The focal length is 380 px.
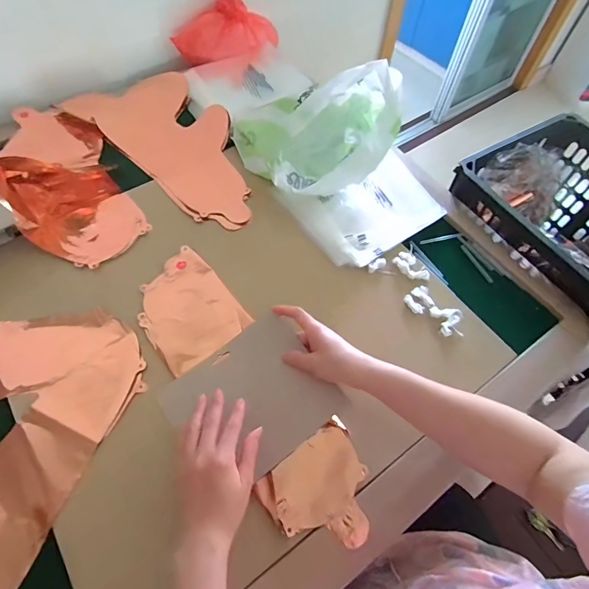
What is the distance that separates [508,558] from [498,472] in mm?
186

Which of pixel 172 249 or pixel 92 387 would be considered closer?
pixel 92 387

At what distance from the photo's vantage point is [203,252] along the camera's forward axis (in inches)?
23.58

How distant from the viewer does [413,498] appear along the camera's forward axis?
65.1cm

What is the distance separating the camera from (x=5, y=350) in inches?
20.07

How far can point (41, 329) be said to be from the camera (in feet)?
1.72

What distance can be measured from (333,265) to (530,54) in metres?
2.41

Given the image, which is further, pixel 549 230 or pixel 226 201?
pixel 549 230

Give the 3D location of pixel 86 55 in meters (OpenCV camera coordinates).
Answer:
(-0.427, -0.492, 0.783)

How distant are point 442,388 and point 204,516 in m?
0.28

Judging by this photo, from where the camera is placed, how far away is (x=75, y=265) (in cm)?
58.0

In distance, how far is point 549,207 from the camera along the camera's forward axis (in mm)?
843

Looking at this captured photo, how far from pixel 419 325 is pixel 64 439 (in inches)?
19.24

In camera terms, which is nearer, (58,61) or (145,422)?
(145,422)

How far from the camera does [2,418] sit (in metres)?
0.47

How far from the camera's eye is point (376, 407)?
485mm

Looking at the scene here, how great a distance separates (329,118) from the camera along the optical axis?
740 millimetres

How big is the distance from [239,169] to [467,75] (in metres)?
2.09

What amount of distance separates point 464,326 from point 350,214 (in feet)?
0.86

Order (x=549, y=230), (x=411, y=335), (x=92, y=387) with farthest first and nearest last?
1. (x=549, y=230)
2. (x=411, y=335)
3. (x=92, y=387)

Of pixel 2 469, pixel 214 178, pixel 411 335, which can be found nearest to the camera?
pixel 2 469

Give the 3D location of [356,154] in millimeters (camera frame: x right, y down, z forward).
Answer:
(102, -228, 620)

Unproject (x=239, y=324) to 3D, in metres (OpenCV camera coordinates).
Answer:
(-0.078, 0.043, 0.536)
